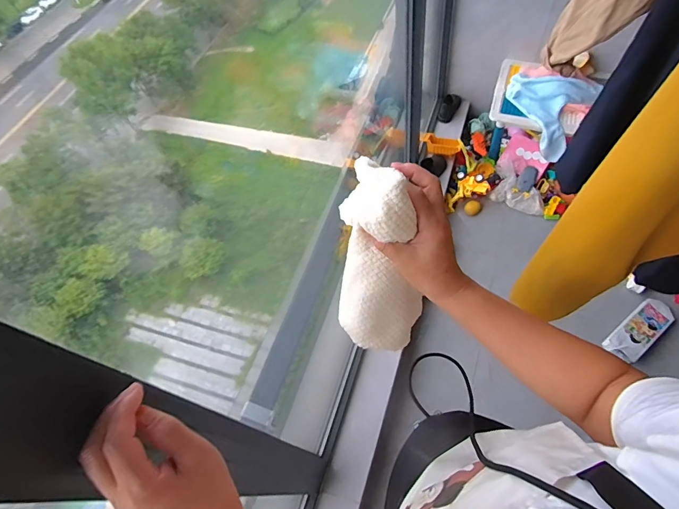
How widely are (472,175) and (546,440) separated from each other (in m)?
1.590

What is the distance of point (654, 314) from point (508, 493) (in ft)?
5.049

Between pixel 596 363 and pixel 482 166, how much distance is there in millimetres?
1621

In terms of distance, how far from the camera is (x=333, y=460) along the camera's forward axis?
1.262 metres

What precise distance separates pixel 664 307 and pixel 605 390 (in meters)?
1.435

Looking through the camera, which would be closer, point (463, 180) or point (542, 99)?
point (542, 99)

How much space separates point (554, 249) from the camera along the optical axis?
0.451m

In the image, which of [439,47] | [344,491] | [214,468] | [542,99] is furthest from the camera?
[439,47]

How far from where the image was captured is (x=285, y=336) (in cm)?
137.4

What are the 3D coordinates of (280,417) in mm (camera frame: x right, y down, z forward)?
(-175, 505, 1281)

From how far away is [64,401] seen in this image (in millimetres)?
302

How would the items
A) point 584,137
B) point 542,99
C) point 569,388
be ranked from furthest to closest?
point 542,99, point 584,137, point 569,388

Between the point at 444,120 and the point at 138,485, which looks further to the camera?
the point at 444,120

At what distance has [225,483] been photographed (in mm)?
338

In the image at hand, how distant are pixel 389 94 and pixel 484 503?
6.463ft

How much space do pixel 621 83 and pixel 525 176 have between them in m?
1.078

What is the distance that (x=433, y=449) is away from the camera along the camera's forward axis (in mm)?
526

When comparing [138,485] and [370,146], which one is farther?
[370,146]

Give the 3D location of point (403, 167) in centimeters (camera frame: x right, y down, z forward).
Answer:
(6.8, -9.0, 41.4)

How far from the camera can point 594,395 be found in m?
0.369

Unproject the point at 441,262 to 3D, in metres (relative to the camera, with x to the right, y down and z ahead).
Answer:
(0.107, 0.008, 0.407)

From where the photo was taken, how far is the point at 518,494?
0.284 metres

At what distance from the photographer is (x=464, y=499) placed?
32.3 cm
